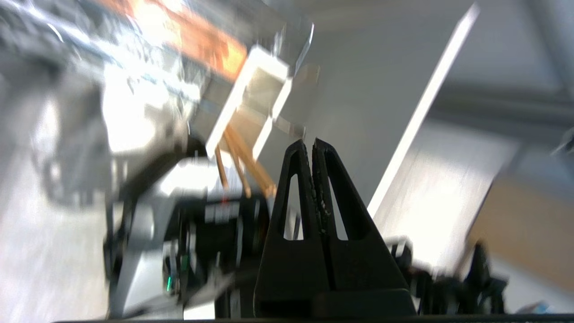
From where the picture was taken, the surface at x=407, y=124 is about 11 inches away.
